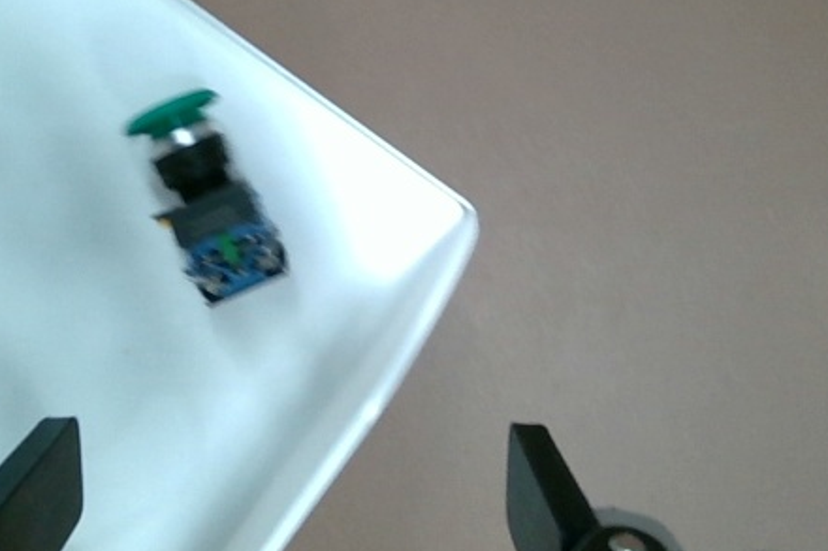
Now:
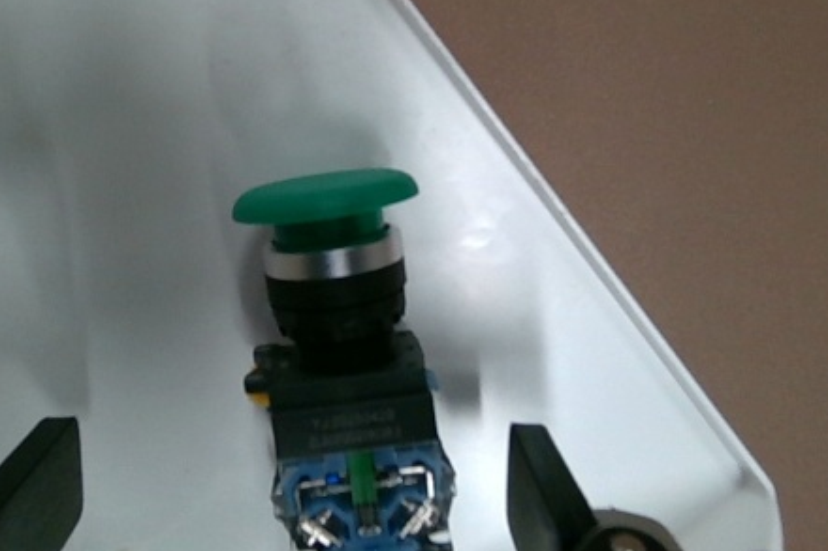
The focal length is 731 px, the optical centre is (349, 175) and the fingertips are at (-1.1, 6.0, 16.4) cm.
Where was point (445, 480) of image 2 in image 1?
[272, 236]
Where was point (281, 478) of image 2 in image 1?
[186, 259]
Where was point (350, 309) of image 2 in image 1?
[196, 162]
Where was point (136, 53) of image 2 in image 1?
[55, 73]
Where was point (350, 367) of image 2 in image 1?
[205, 192]
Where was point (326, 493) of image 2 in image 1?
[211, 261]
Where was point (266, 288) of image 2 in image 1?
[155, 168]
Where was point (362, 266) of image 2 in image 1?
[196, 139]
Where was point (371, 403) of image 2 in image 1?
[221, 207]
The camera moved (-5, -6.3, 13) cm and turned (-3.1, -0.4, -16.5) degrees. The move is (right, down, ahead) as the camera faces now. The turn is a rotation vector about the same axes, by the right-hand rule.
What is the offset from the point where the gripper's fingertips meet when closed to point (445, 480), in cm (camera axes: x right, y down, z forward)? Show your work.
In image 1: (272, 236)
Lens distortion: small
Corrected for the turn = (272, 236) rotated by (3.1, 0.4, 16.5) degrees = (269, 173)
Disparity in y = 173 − 480 = -307 px
Pixels from centre = 173 − 175 = -2 px
Depth = (focal length × move down − pixels from centre × move ahead) ÷ disparity = (731 × (-6.3) − (-2) × 13) ÷ (-307) = (-4605.3 − (-26)) ÷ (-307) = -4579.3 ÷ (-307) = 14.9 cm
Right of the camera = (x − centre x) × depth ÷ focal length = (445 − 349) × 14.9 ÷ 731 = 2.0 cm
Down from the camera = (y − centre y) × depth ÷ focal length = (480 − 175) × 14.9 ÷ 731 = 6.2 cm
Offset = (right, down, depth) − fingertips = (2.0, 6.2, 14.9) − (-1.1, 6.0, 16.4) = (3.1, 0.2, -1.5) cm
Is that point where the fingertips would close? maybe
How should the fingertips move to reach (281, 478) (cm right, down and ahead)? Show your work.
In image 1: (186, 259)
Lens distortion: small
Corrected for the turn = (186, 259) rotated by (3.1, 0.4, 16.5) degrees = (180, 171)
Disparity in y = 171 − 478 = -307 px
Pixels from centre = 171 − 175 = -4 px
Depth = (focal length × move down − pixels from centre × move ahead) ÷ disparity = (731 × (-6.3) − (-4) × 13) ÷ (-307) = (-4605.3 − (-52)) ÷ (-307) = -4553.3 ÷ (-307) = 14.8 cm
Right of the camera = (x − centre x) × depth ÷ focal length = (281 − 349) × 14.8 ÷ 731 = -1.4 cm
Down from the camera = (y − centre y) × depth ÷ focal length = (478 − 175) × 14.8 ÷ 731 = 6.1 cm
Offset = (right, down, depth) − fingertips = (-1.4, 6.1, 14.8) − (-1.1, 6.0, 16.4) = (-0.3, 0.1, -1.6) cm
Is that point where the fingertips would close? yes
